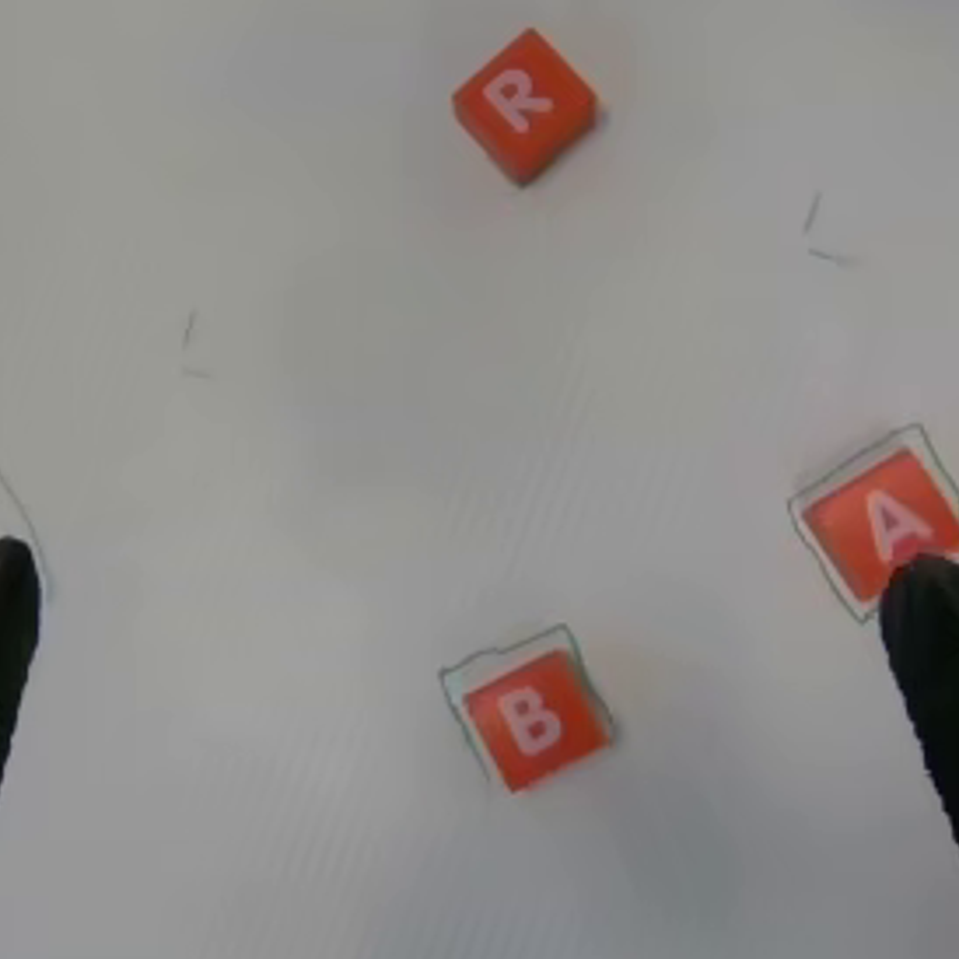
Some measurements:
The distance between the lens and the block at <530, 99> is 0.317 m.
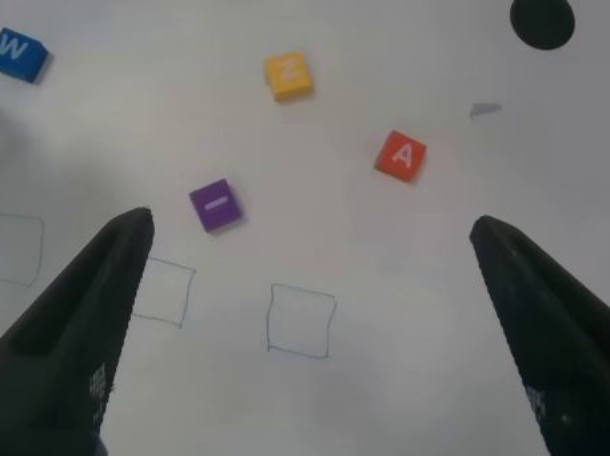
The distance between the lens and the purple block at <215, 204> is 0.319 m.
